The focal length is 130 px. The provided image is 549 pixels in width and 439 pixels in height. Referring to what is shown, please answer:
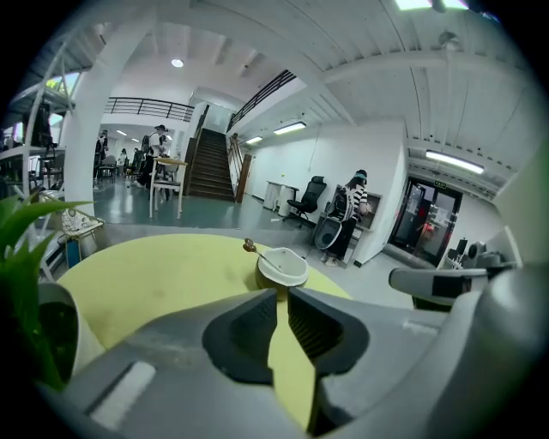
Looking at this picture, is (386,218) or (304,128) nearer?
(386,218)

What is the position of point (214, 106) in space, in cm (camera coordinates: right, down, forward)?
(-292.9, -540.0, 456.6)

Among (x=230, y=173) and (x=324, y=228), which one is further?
(x=230, y=173)

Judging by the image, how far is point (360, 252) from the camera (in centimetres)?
196.7

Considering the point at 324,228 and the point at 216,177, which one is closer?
the point at 324,228

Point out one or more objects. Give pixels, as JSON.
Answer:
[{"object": "cup", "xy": [282, 267]}]

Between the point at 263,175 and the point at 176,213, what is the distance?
3202mm

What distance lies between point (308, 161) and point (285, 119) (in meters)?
1.298

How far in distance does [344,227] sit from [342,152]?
5.306ft

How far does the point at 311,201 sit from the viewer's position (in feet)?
8.185

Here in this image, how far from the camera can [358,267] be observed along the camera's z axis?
1973 millimetres

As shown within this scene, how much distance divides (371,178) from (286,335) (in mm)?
2460

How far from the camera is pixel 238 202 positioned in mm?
3022

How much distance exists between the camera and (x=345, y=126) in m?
2.107

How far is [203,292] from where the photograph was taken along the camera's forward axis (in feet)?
0.606

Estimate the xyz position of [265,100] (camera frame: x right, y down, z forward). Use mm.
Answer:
(-270, -2801, 2359)

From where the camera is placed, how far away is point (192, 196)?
244.1cm

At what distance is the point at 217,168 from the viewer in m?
3.530
